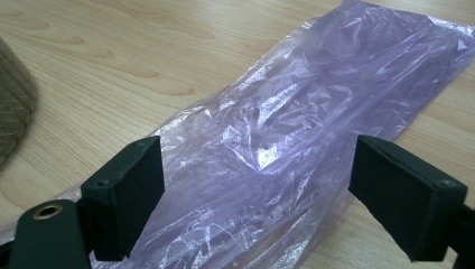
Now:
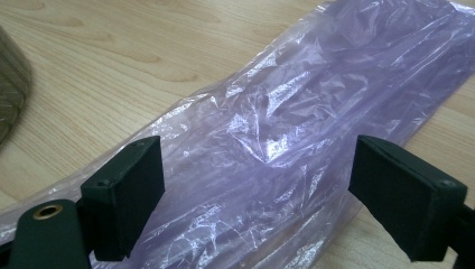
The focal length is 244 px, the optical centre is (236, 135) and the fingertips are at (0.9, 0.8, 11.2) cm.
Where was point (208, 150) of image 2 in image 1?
[203, 159]
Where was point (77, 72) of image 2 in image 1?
[80, 87]
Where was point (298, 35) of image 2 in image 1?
[286, 50]
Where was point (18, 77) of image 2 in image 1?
[24, 94]
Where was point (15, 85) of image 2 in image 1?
[21, 101]
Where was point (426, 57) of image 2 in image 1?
[406, 68]
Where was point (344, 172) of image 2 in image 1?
[329, 176]
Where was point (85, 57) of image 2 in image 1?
[87, 73]
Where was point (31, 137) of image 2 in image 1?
[37, 150]
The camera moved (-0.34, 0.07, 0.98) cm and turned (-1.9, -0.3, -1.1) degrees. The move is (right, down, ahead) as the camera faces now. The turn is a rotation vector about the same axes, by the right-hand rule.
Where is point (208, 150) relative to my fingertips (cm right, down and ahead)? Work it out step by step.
Same point in image 1: (203, 159)
Lens distortion: small
Without the rotation = (203, 159) rotated by (1.9, 0.3, 1.1) degrees = (204, 150)
Shift in x = 204 - 208 = -4 px, too small to triangulate
Depth ≈ 12.9 cm
Right of the camera = (x - centre x) * depth / focal length = (208 - 236) * 12.9 / 244 = -1.5 cm
Down from the camera = (y - centre y) * depth / focal length = (150 - 135) * 12.9 / 244 = 0.8 cm
Offset = (right, down, depth) - fingertips = (-1.5, 0.8, 12.9) - (0.9, 0.8, 11.2) = (-2.4, 0.0, 1.7) cm
Is that point where the fingertips would close? no
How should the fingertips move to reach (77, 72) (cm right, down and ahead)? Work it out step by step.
Same point in image 1: (80, 87)
Lens distortion: small
Without the rotation = (80, 87) rotated by (1.9, 0.3, 1.1) degrees = (82, 76)
Shift in x = 82 - 77 = 5 px, too small to triangulate
Depth ≈ 16.6 cm
Right of the camera = (x - centre x) * depth / focal length = (77 - 236) * 16.6 / 244 = -10.8 cm
Down from the camera = (y - centre y) * depth / focal length = (72 - 135) * 16.6 / 244 = -4.3 cm
Offset = (right, down, depth) - fingertips = (-10.8, -4.3, 16.6) - (0.9, 0.8, 11.2) = (-11.7, -5.1, 5.4) cm
Is that point where the fingertips would close? no
